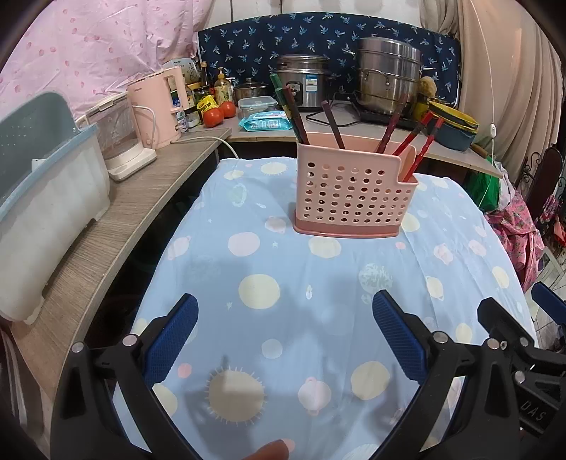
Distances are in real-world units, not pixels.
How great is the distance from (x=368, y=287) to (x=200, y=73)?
1.325m

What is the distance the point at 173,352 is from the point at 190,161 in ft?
1.560

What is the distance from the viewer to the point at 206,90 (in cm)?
80.9

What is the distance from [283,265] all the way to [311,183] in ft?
0.388

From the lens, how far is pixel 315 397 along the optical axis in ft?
0.576

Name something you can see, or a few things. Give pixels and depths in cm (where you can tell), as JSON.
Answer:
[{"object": "pink perforated utensil holder", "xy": [354, 198], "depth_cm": 29.1}, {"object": "rice cooker", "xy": [304, 83], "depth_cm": 72.6}, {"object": "person", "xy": [269, 451]}, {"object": "stacked steel steamer pot", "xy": [387, 76], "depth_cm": 57.6}, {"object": "counter", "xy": [318, 301], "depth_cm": 25.9}, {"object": "pink kettle", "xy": [156, 110]}]

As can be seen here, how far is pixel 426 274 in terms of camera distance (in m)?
0.276

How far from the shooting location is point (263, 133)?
642 millimetres

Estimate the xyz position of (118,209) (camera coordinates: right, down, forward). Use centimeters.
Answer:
(-33.2, -4.0, 34.5)

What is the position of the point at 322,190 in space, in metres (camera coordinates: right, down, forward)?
(0.053, -0.053, 0.290)

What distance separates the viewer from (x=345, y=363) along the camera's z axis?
7.90 inches

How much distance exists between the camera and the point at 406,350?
0.069m

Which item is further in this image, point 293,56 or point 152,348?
point 293,56

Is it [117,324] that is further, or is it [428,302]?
[117,324]

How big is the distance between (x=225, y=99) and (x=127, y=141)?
608 millimetres

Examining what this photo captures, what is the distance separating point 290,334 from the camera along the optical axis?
0.230m

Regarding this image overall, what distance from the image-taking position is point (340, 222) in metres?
0.322

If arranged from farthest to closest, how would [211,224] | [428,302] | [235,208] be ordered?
[235,208] → [211,224] → [428,302]
